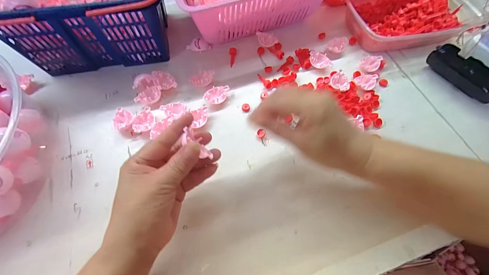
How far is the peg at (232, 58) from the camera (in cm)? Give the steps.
Endpoints: (233, 47), (231, 67)
True span: about 3.5 cm
Apparent span = sqrt((233 - 231)^2 + (67 - 47)^2) = 20 px
Focal length: about 220 px
Depth = focal length * true span / apparent span = 220 * 3.5 / 20 = 38.5 cm
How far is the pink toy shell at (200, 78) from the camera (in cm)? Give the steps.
Endpoints: (190, 78), (213, 78)
True span: about 3.6 cm
Apparent span = 213 - 190 = 23 px
Depth = focal length * true span / apparent span = 220 * 3.6 / 23 = 34.4 cm
